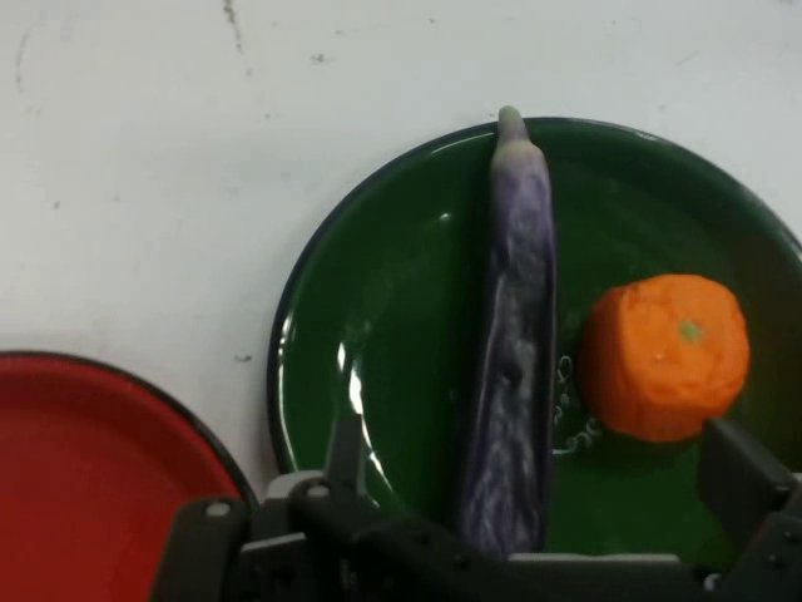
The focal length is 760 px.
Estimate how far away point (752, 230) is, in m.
0.32
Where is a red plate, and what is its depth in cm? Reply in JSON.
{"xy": [87, 489], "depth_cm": 31.0}
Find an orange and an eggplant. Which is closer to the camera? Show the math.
Orange: pixel (663, 358), depth ≈ 25.8 cm
Eggplant: pixel (514, 365), depth ≈ 28.6 cm
Compare the depths: 25.8 < 28.6
Closer: orange
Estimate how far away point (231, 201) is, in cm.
36.9
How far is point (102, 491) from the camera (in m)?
0.31
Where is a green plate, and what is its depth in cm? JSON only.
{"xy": [375, 327], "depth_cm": 33.2}
